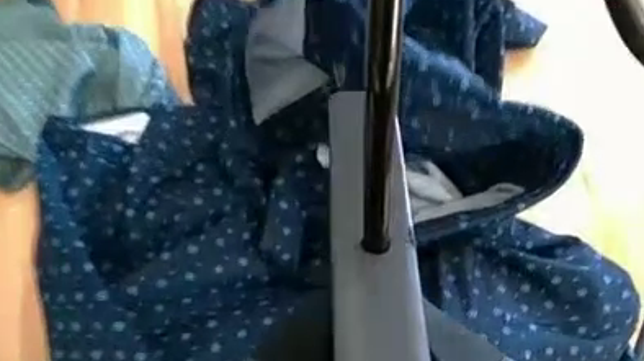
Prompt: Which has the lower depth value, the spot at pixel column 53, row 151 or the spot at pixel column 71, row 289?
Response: the spot at pixel column 71, row 289

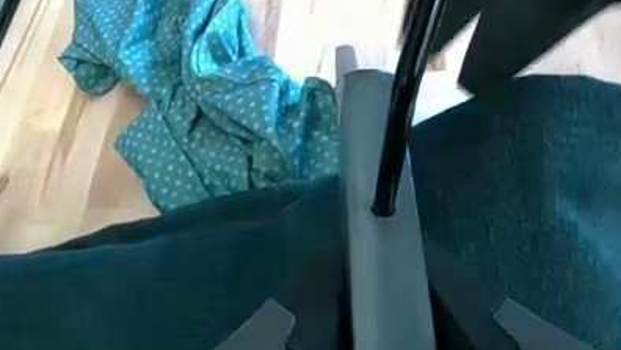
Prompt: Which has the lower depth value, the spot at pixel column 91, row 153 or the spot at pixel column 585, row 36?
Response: the spot at pixel column 585, row 36

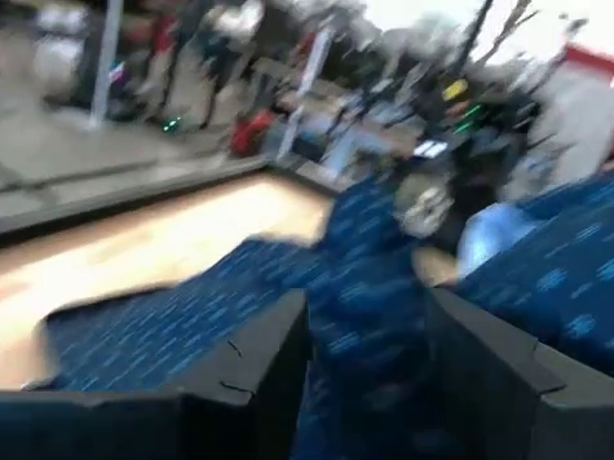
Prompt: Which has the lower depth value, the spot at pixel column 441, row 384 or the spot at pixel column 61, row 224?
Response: the spot at pixel column 441, row 384

